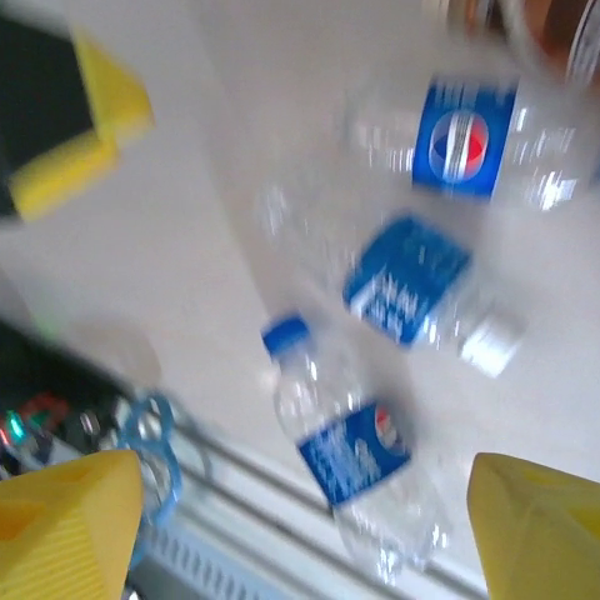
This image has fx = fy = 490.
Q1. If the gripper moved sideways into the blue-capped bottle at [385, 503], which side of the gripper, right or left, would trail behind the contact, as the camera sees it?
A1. left

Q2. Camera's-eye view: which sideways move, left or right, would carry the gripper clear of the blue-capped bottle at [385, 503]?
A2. left

